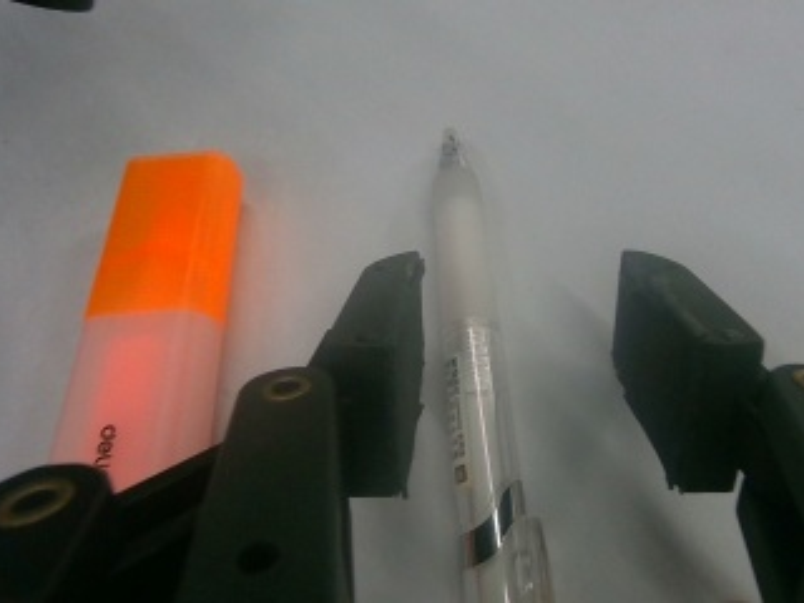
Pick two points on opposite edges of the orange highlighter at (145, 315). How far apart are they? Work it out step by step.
Real size: about 2.5 cm
Edge pixels: (87, 302), (222, 334)
Size in pixels = sqrt((222 - 87)^2 + (334 - 302)^2) = 139 px
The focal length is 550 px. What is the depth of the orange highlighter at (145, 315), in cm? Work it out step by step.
Depth = focal length * real size / size in pixels = 550 * 2.5 / 139 = 9.9 cm
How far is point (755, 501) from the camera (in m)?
0.07
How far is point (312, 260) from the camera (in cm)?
12.4
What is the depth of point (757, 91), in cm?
14.7
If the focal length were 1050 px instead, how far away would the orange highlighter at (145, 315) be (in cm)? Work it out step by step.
Depth = focal length * real size / size in pixels = 1050 * 2.5 / 139 = 18.9 cm
